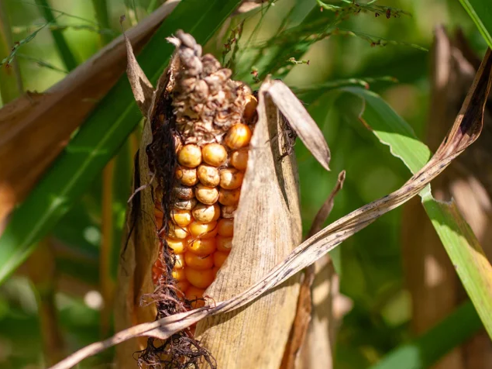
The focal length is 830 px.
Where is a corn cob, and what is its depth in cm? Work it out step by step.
Location: (201, 171)
Edge pixels: (187, 306), (213, 57)
Apparent span = sqrt((213 - 187)^2 + (306 - 57)^2) = 250 px
Actual span: about 8.5 cm
Depth = focal length * actual span / apparent span = 830 * 8.5 / 250 = 28.2 cm
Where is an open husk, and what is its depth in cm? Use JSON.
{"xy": [244, 260], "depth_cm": 29.1}
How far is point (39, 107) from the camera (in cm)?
35.2
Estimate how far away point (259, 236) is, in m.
0.290
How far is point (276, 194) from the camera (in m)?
0.288
